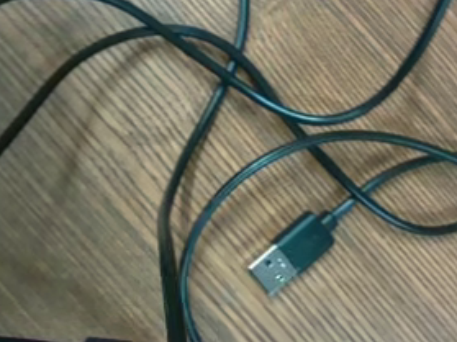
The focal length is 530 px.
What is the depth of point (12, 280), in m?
0.174
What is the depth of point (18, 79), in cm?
17.6
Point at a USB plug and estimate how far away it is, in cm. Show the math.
Location: (292, 259)
Endpoints: (258, 282), (337, 214)
Span in pixels = √((337 - 258)² + (282 - 214)²) = 104 px
Real span ≈ 3.7 cm
Distance from the camera = focal length · real span / span in pixels = 530 · 3.7 / 104 = 18.9 cm
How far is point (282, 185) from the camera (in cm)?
18.6
